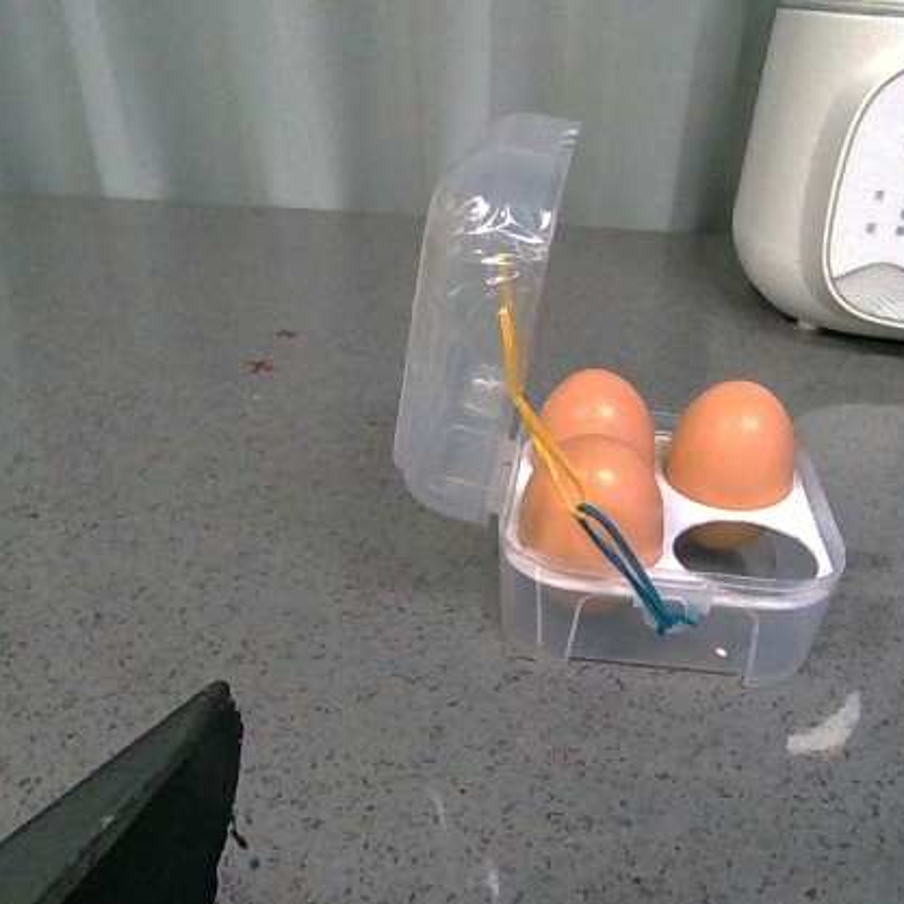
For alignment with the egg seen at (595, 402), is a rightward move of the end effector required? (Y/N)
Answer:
Y
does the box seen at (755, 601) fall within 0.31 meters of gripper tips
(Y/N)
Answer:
Y
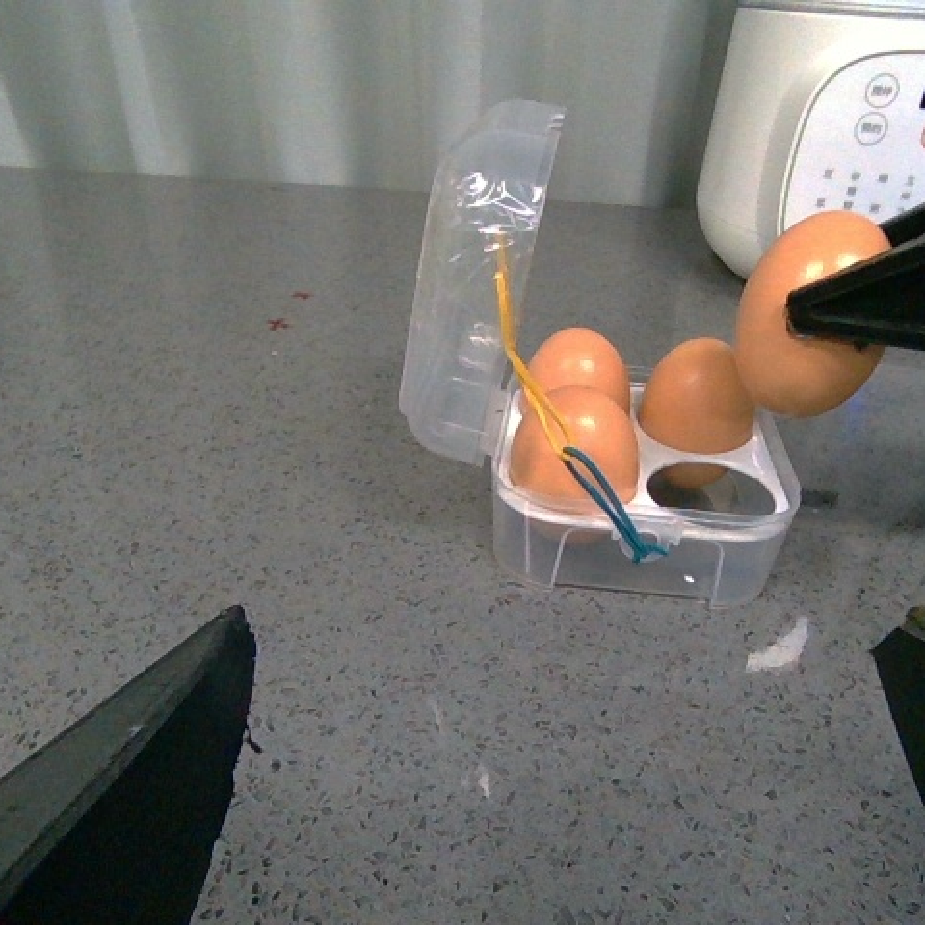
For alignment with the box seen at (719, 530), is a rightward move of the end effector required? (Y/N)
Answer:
Y
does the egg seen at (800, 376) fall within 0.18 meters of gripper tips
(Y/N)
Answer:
Y
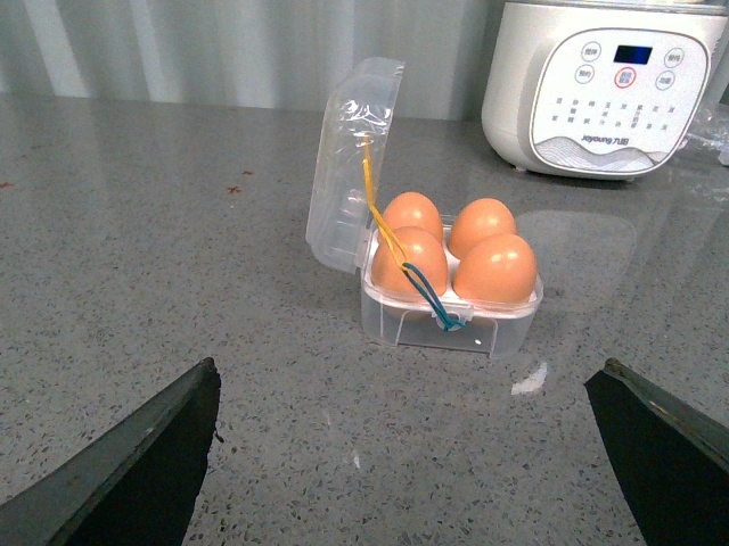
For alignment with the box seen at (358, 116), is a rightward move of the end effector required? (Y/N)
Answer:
N
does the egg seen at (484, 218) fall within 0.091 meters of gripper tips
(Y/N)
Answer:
N
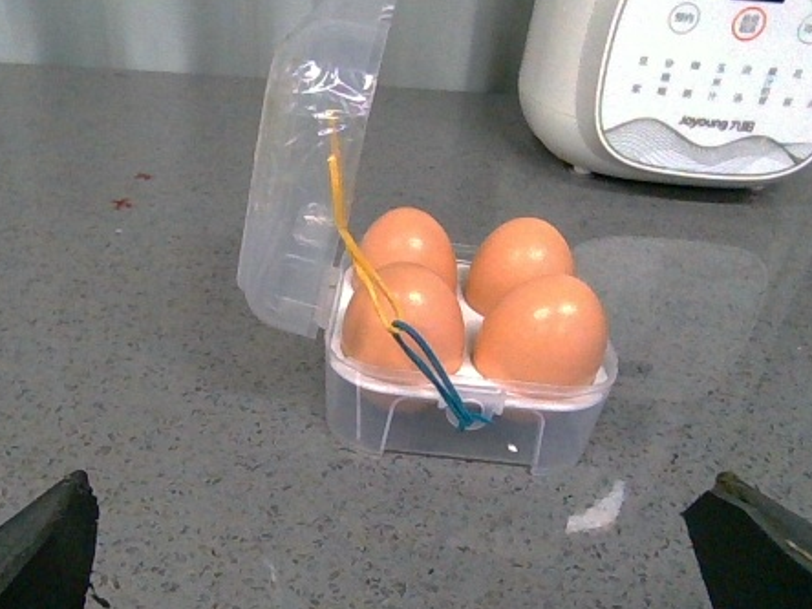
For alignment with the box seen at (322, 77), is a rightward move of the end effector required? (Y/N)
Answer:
N
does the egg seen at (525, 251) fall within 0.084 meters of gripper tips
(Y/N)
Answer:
N
